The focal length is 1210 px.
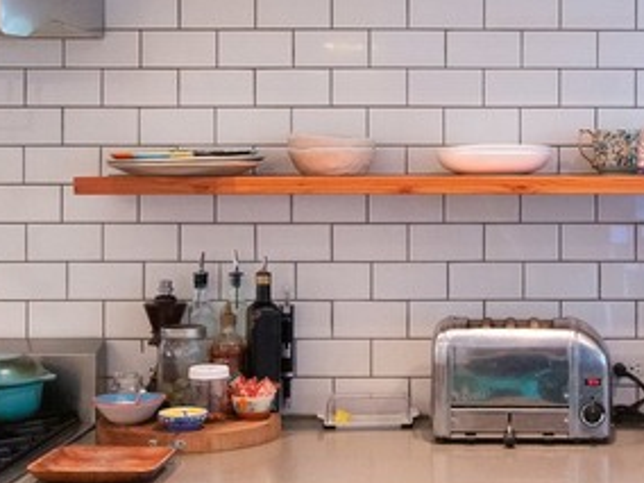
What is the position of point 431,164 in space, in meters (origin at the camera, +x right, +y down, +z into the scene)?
(0.26, -0.18, 2.80)

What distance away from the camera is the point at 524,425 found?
8.24 feet

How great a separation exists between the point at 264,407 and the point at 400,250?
0.48 metres

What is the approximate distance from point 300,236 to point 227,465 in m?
0.62

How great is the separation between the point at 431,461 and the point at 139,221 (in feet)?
3.10

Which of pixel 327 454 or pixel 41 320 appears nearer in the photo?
pixel 327 454

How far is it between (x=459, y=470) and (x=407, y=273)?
61cm

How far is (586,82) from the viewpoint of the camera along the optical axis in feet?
8.99

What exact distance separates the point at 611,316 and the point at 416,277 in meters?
0.46

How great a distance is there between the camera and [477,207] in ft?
9.15

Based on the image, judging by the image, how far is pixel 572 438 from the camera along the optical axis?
8.19 ft

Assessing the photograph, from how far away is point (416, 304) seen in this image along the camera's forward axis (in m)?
2.82

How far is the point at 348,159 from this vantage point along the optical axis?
2.63m

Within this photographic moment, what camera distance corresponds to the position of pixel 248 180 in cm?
257

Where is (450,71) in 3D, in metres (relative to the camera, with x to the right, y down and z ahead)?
(0.30, -0.40, 2.78)

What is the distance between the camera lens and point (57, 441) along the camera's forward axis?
8.89ft

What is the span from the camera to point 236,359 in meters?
2.80

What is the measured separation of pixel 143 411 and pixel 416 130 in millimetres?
865

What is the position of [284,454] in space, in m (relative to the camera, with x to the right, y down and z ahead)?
(-0.07, 0.43, 2.52)
